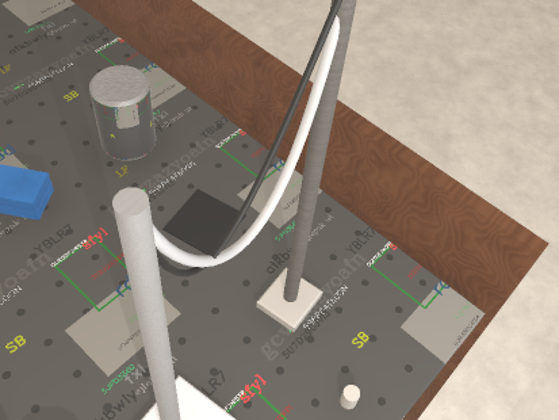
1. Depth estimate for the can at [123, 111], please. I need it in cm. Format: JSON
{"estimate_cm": 78.8}
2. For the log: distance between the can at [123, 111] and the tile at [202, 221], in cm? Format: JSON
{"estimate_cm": 16.7}
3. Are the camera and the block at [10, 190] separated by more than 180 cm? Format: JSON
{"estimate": false}
